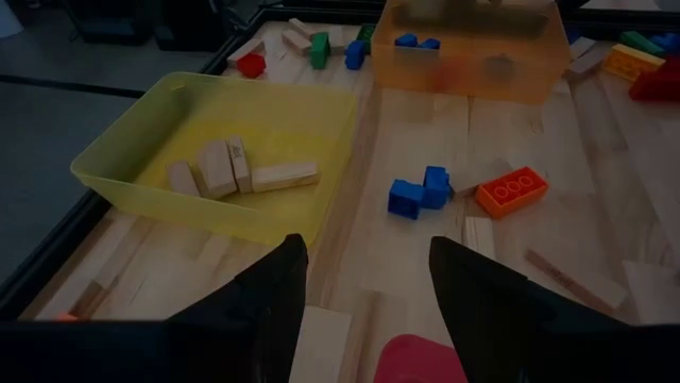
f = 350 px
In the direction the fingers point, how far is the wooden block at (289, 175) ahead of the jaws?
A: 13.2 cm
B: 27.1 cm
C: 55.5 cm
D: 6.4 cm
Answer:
B
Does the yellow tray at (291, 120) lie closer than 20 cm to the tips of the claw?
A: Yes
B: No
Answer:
B
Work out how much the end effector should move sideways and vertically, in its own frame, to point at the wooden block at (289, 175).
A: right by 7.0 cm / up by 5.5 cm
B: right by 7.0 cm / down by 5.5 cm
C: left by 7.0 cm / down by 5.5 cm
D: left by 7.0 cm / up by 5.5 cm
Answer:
C
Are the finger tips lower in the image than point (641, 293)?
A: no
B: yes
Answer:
A
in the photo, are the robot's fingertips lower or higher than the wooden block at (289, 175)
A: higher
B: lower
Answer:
B
